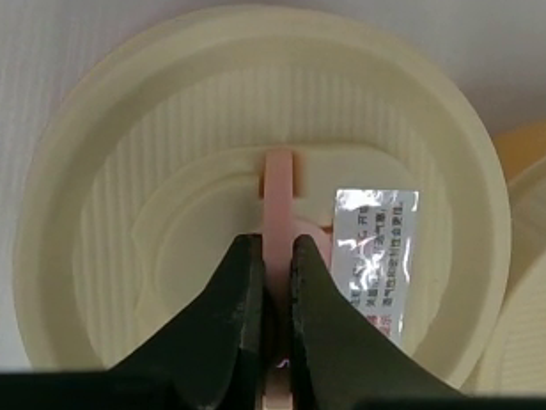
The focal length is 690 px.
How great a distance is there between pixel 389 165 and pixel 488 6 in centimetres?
10.2

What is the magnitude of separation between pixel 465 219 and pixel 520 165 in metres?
0.054

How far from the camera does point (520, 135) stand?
0.229 meters

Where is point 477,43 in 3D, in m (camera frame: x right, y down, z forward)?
(0.068, -0.054, 0.228)

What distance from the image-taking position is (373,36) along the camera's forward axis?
14.5 centimetres

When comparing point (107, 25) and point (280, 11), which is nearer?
point (280, 11)

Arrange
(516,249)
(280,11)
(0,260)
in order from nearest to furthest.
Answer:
(280,11), (516,249), (0,260)

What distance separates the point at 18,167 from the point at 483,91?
0.502ft

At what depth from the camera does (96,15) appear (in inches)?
7.92

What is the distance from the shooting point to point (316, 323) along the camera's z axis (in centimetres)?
9.5

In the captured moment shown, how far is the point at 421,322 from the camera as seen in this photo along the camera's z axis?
0.168m

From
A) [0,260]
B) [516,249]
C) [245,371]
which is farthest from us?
[0,260]

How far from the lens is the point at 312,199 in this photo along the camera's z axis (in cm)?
15.1

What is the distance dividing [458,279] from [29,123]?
0.430 ft

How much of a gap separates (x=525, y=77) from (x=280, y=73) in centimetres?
12.3

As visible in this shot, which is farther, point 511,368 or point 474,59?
point 474,59

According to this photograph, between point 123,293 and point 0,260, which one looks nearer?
point 123,293

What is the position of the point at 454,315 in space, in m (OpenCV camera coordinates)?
(0.043, 0.026, 0.168)

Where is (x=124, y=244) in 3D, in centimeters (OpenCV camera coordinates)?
(-3.2, 0.8, 15.2)

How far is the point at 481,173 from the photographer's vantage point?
158 millimetres

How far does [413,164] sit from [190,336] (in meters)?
0.083

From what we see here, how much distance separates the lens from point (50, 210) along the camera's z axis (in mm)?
144

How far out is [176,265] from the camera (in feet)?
0.499
